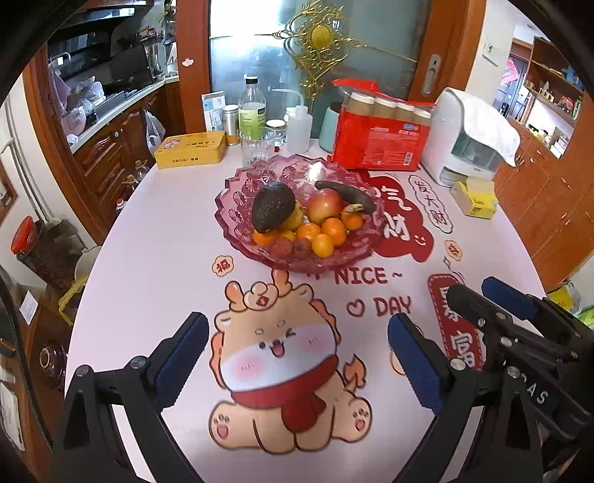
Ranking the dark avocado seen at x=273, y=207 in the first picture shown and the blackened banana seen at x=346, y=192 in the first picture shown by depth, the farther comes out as the blackened banana.
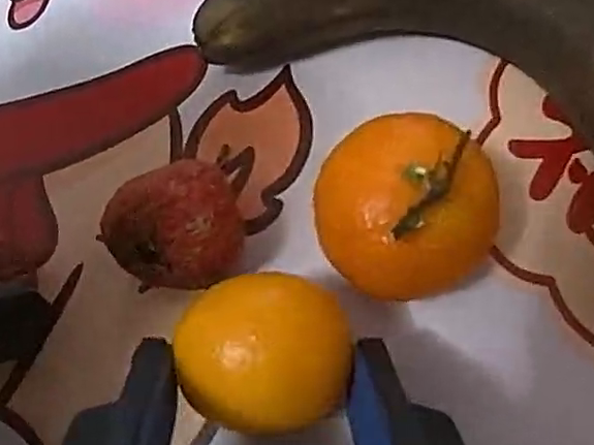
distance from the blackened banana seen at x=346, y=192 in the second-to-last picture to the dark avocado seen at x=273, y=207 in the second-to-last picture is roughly 157 millimetres
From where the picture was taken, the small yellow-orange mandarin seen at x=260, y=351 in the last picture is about 107 millimetres away.
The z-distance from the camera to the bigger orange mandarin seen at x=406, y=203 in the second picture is 116 millimetres.
